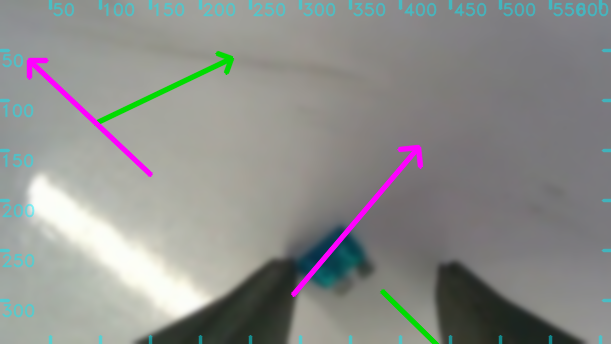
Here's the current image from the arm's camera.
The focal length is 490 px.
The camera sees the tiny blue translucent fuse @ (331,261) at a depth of 150 millimeters.
